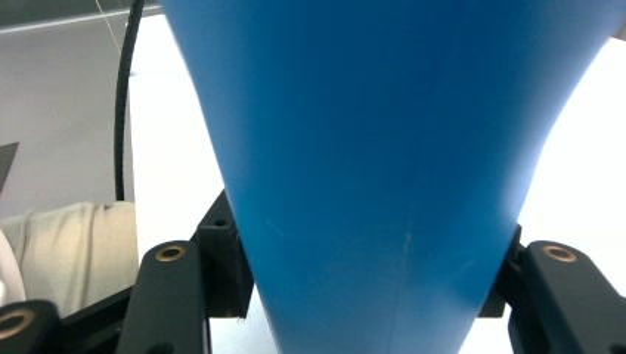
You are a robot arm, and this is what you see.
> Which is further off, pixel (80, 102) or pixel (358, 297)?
pixel (80, 102)
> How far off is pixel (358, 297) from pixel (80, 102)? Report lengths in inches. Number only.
84
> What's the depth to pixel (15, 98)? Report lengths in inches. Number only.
71
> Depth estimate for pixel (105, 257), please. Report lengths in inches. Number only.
13
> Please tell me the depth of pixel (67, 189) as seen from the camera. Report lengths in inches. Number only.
48
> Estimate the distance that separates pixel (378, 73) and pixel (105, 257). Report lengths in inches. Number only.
15
